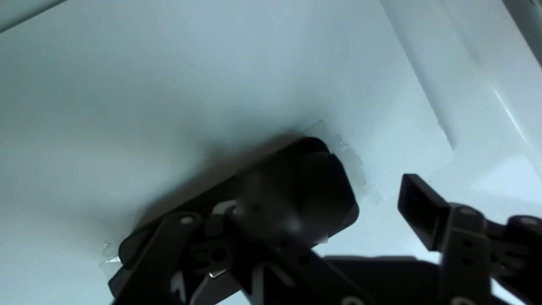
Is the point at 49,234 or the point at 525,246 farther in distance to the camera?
the point at 49,234

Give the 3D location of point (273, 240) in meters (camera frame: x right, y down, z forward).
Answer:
(0.000, 0.026, 0.094)

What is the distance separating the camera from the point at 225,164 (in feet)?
0.643

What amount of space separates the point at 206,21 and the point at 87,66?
7.7 cm

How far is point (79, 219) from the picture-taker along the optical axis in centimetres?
19.0

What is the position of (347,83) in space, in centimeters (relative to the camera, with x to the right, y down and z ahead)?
(4.8, -4.6, 20.0)

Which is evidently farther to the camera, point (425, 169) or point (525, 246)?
point (425, 169)

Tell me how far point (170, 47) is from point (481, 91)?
0.208 m

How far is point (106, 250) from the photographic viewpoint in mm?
192

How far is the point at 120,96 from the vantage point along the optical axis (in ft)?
0.622

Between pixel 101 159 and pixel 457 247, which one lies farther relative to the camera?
pixel 101 159

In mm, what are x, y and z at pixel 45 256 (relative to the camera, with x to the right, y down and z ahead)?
(-139, 63, 189)

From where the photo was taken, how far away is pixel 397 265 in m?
0.093

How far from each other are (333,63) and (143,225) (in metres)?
0.157

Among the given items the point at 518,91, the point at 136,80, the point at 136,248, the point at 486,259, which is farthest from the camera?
the point at 518,91

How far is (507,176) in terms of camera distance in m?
0.217

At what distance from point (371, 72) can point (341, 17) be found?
4.0cm

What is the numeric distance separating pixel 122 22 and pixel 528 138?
0.916 feet

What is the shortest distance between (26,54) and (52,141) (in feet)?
0.174

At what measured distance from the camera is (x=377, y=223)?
0.687 ft

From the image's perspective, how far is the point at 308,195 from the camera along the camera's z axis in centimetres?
17.0

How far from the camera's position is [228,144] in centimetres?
19.6

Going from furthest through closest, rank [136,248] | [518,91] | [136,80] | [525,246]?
1. [518,91]
2. [136,80]
3. [136,248]
4. [525,246]
